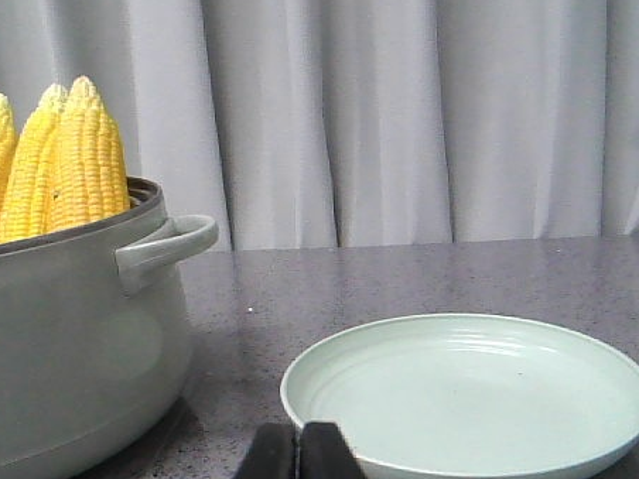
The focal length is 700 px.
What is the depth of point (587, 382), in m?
0.40
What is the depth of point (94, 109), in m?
0.44
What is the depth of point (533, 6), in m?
0.70
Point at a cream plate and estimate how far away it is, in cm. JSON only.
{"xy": [451, 406], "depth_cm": 40.6}
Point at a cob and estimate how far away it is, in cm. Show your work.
Pixel: (91, 177)
Opposite edges: (55, 154), (122, 154)
Apparent span = 122 − 55 = 67 px
Actual span ≈ 3.9 cm
Depth = focal length × actual span ÷ apparent span = 700 × 3.9 ÷ 67 = 40.7 cm
